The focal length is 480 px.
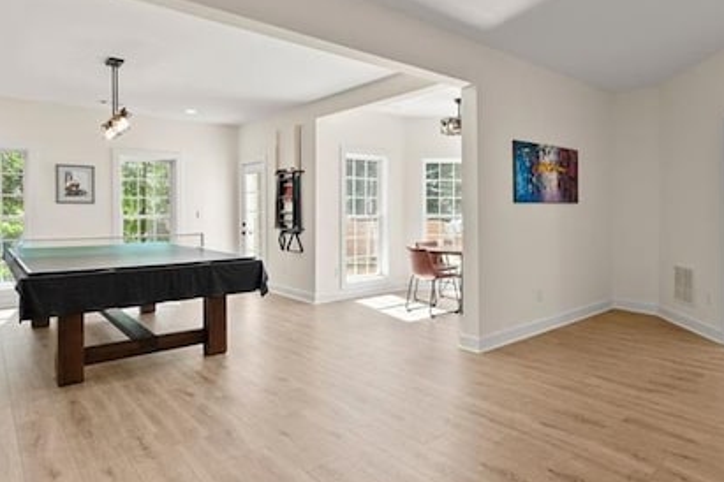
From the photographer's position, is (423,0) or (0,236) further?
(0,236)

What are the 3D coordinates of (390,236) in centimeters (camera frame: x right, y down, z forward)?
(47, -9, 731)

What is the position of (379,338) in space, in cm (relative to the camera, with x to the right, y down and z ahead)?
(20, 90, 466)

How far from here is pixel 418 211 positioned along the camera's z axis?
7.44 m

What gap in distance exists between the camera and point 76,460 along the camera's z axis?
2.63 m

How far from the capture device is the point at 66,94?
6.10 m

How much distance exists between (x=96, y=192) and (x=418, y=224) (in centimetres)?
456

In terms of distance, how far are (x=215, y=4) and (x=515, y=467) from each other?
2.76 metres

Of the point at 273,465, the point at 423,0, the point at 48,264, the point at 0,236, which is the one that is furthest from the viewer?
the point at 0,236

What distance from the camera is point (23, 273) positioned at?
3.56 metres

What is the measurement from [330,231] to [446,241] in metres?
1.67

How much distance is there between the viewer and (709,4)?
299 cm

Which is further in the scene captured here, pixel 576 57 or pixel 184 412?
pixel 576 57

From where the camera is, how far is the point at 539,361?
377 cm

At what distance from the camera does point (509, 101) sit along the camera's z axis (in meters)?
4.23

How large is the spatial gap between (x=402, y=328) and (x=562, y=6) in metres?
3.34

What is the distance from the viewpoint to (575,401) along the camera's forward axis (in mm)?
2974

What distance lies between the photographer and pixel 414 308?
5989 millimetres

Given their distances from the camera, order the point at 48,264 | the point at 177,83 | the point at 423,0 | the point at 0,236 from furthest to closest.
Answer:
the point at 0,236, the point at 177,83, the point at 48,264, the point at 423,0

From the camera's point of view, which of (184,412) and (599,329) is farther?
(599,329)

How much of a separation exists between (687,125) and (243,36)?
4.26 metres

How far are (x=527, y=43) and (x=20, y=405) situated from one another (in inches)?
176

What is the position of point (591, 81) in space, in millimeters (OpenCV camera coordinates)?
(2536, -1761, 4892)
